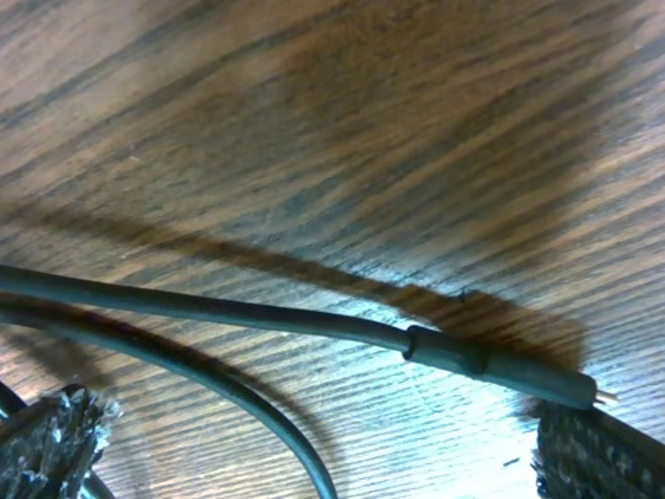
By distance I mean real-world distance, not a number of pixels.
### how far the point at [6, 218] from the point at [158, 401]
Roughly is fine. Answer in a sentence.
A string stretched from the point at [6, 218] to the point at [158, 401] would measure 5cm.

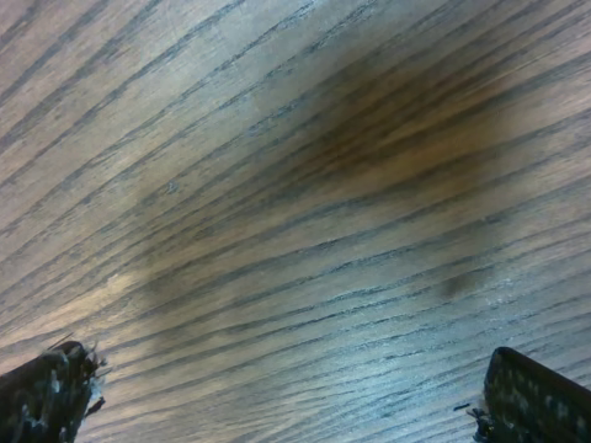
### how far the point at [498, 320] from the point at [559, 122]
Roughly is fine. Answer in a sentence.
A string stretched from the point at [498, 320] to the point at [559, 122] would measure 6cm.

